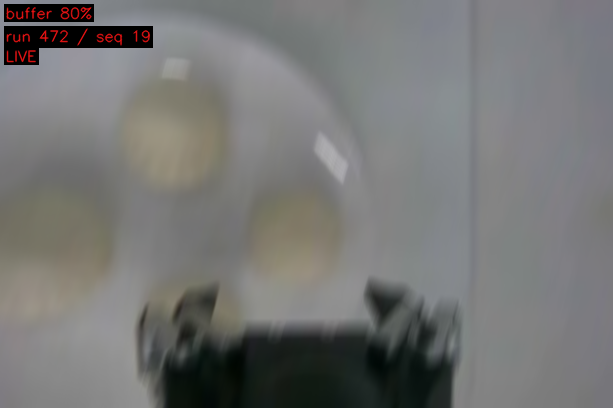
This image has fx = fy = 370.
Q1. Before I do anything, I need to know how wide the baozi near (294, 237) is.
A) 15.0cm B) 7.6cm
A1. B

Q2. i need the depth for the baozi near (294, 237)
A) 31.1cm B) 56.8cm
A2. A

